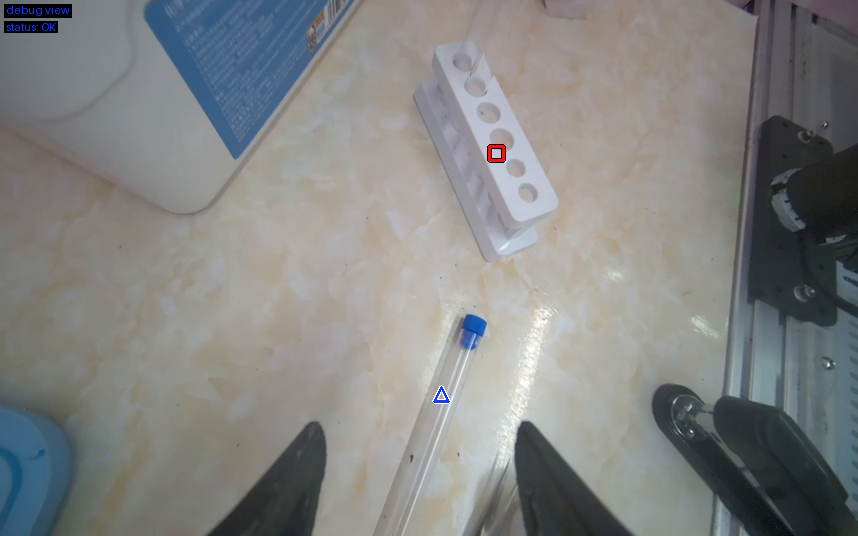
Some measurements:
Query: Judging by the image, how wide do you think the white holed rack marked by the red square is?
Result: 0.065 m
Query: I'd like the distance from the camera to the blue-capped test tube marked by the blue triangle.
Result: 0.204 m
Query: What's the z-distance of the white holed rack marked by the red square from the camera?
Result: 0.204 m
